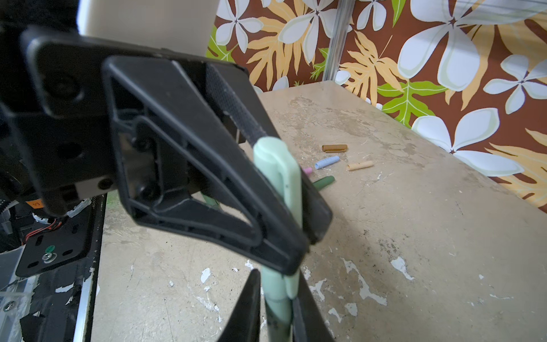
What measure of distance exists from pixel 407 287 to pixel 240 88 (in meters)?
0.315

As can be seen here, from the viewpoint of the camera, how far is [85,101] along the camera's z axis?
0.061m

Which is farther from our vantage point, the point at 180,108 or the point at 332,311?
the point at 332,311

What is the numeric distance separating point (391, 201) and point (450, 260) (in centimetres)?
11.0

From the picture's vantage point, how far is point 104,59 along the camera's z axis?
0.197 ft

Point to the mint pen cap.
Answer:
(284,183)

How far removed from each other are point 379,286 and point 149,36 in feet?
1.076

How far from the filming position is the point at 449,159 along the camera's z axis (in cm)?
44.2

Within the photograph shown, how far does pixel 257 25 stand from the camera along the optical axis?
0.555 metres

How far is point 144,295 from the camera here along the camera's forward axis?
0.240 m

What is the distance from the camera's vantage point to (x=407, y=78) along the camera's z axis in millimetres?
535

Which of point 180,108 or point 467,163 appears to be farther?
point 467,163

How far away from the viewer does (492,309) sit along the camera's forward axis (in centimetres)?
24.3

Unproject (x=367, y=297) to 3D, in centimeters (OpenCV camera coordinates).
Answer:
(12.2, 15.3, 24.7)

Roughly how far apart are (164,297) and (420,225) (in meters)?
0.395

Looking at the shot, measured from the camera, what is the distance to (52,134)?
63 millimetres

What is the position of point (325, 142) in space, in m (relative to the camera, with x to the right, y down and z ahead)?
(0.127, -0.062, 0.467)
